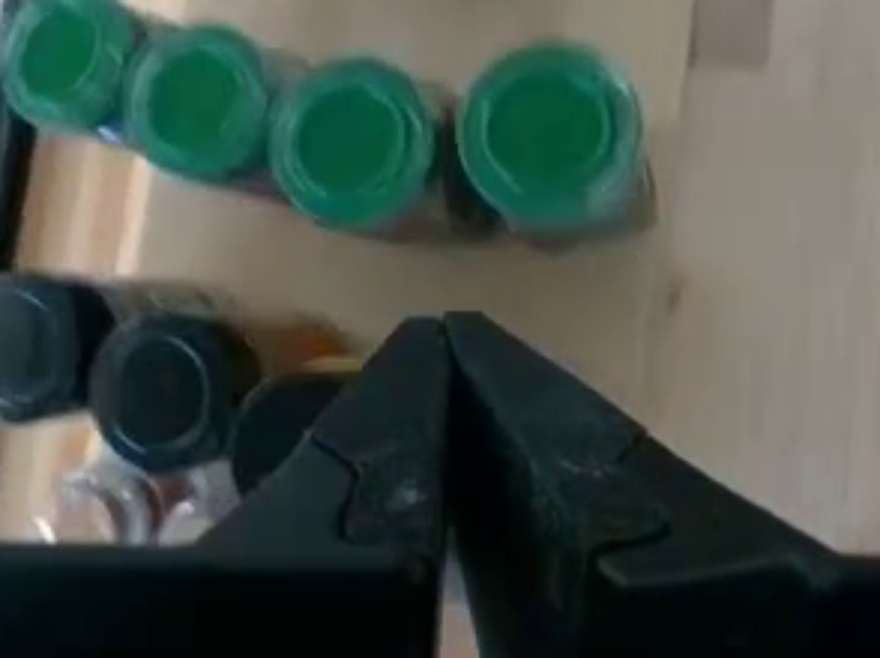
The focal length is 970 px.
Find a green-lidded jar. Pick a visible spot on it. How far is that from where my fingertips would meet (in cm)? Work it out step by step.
Where the fingertips would meet: pixel (434, 356), depth ≈ 11.0 cm
Green-lidded jar: pixel (549, 121), depth ≈ 23.7 cm
Ahead = object depth - fingertip depth = 23.7 - 11.0 = 12.7 cm
Right of the fingertips ≈ 4.0 cm
Down from the fingertips ≈ -3.5 cm
Distance = √(ahead² + right² + down²) = √(12.7² + 4.0² + (-3.5)²) = 13.8 cm
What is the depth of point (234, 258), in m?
0.373
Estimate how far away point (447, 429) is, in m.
0.079
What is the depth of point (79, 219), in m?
0.451
